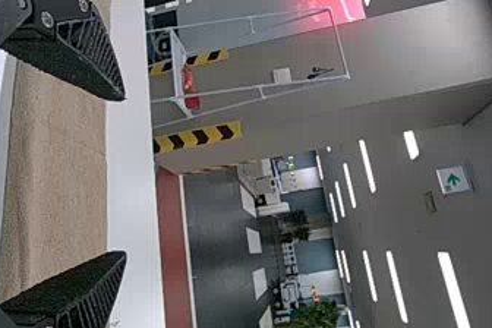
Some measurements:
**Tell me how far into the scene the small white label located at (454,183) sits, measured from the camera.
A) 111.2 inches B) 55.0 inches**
A)

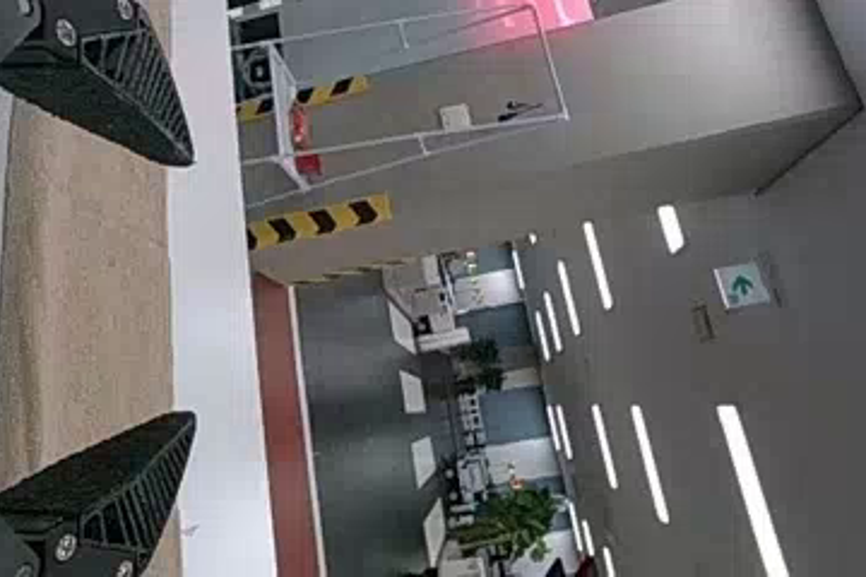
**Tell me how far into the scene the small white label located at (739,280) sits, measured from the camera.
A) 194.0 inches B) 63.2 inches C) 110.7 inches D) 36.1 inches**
C)

